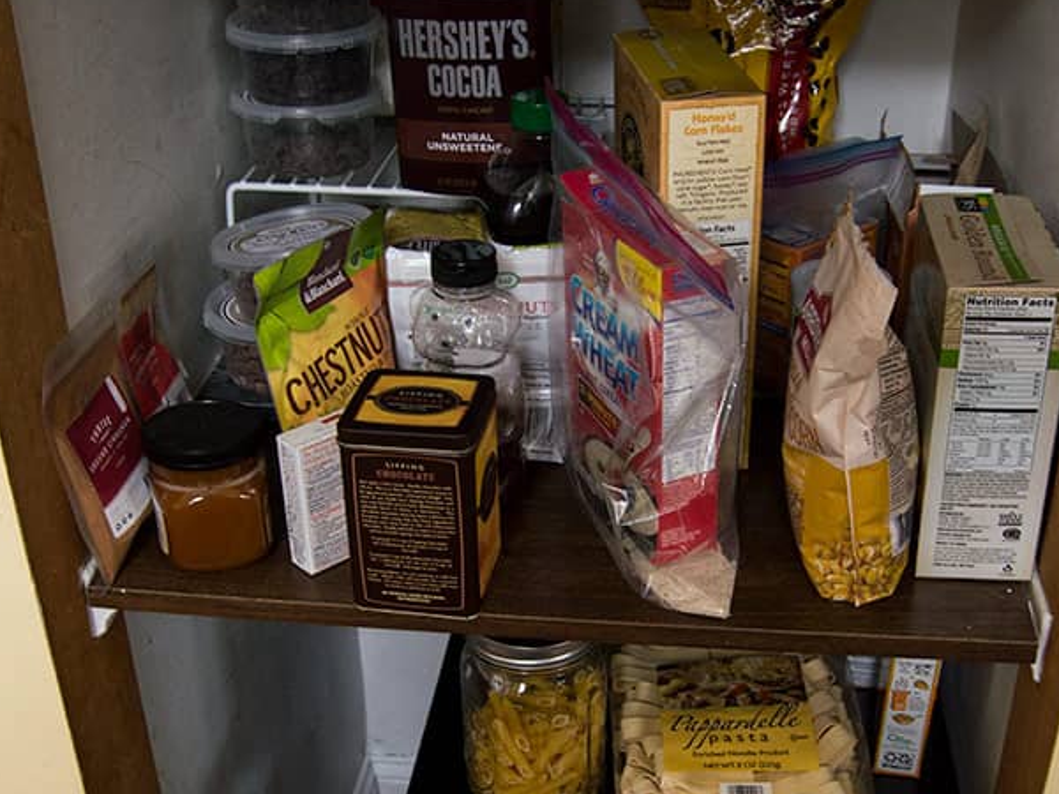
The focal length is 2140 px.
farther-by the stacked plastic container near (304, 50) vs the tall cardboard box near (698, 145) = 0.20 m
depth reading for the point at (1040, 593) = 1.28 m
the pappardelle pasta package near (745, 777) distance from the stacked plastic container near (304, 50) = 0.57 m
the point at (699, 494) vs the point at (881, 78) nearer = The point at (699, 494)
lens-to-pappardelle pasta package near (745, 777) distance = 1.40 m
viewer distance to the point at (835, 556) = 1.26 m
